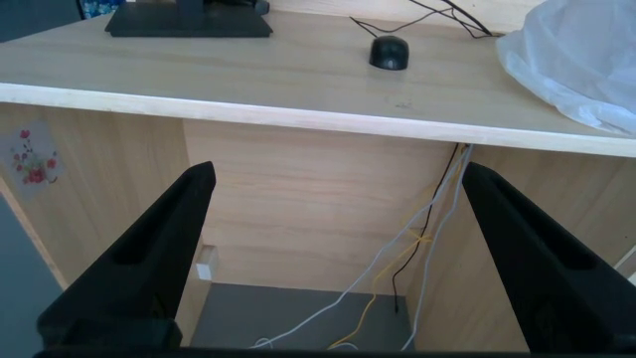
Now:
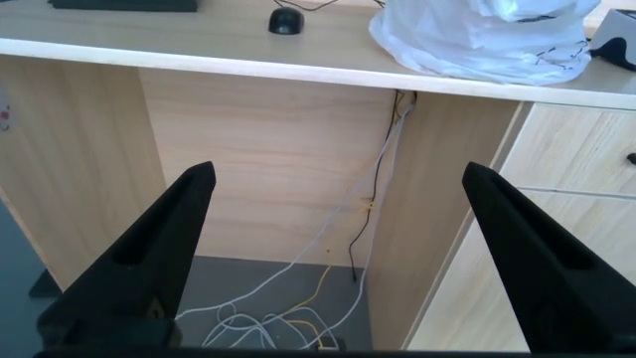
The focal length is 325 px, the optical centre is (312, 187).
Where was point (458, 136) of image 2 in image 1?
[577, 183]
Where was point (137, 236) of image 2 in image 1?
on the gripper
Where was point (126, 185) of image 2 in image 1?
hidden
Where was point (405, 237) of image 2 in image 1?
[479, 279]
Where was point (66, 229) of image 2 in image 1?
hidden
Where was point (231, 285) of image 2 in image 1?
[266, 319]
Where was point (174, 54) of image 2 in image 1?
[289, 108]
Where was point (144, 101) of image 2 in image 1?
[182, 128]
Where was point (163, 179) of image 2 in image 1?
hidden
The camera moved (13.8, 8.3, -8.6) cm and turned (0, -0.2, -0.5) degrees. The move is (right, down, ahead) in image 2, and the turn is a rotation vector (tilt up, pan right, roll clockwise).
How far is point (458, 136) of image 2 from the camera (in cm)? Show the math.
Match in image 1: (577, 183)
Lens distortion: too large to triangulate
Depth ~ 54.2 cm
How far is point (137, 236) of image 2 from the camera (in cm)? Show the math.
Match in image 1: it moves with the camera, so can't triangulate
Depth ~ 8.8 cm
